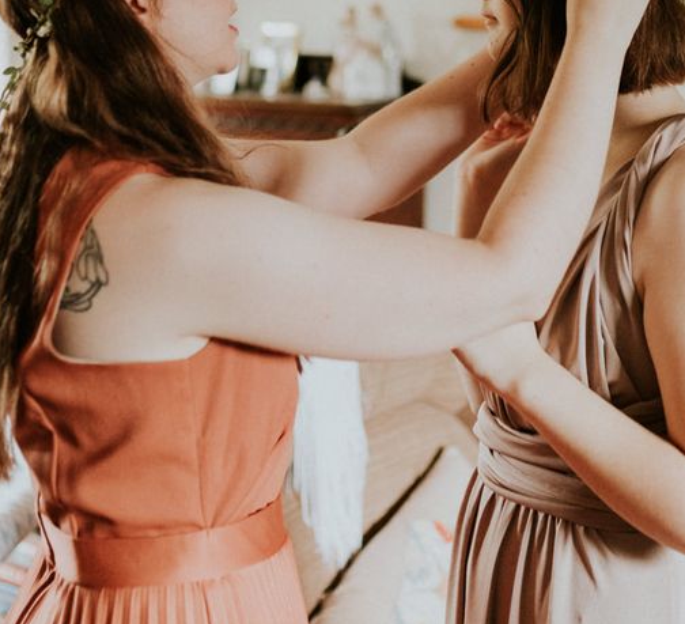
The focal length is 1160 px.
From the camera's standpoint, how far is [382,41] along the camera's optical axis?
13.0 ft

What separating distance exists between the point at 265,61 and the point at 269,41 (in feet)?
0.29

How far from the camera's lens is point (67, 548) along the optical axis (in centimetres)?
115

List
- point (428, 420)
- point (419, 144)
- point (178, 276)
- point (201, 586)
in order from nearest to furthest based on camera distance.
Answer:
1. point (178, 276)
2. point (201, 586)
3. point (419, 144)
4. point (428, 420)

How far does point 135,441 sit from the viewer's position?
1.05 m

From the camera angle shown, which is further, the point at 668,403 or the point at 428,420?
the point at 428,420

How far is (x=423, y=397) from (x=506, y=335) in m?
2.19

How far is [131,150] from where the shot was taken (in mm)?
1051

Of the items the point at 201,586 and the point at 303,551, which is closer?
the point at 201,586

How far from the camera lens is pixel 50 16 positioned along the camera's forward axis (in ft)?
3.60

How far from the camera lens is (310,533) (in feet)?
8.19

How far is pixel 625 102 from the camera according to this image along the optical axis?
50.5 inches

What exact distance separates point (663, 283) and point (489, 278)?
0.19 m

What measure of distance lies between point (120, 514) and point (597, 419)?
0.45 meters

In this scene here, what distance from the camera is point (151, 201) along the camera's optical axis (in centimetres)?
98

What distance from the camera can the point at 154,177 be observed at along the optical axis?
1.02m

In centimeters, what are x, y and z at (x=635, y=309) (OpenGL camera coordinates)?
(29, 0, -115)

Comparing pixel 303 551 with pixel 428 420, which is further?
pixel 428 420

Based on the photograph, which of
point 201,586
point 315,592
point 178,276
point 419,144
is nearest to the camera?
point 178,276

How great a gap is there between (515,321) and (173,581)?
1.37 feet

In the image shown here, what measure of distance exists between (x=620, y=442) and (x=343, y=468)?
5.23ft

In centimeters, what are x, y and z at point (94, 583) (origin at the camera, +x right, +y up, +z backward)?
(-24, -27, -114)

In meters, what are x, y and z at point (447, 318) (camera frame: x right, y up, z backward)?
(0.09, -0.01, -0.99)
